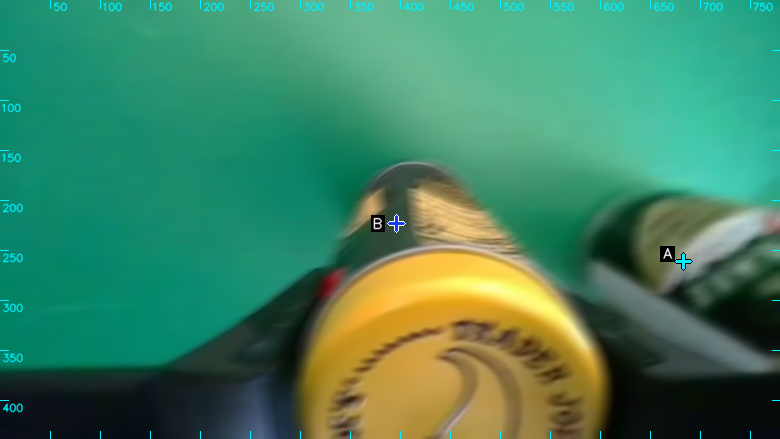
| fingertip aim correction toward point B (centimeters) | left: 0.9; up: 2.6 |
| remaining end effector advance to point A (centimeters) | 2.6 |
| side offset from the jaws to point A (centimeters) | right: 9.1 |
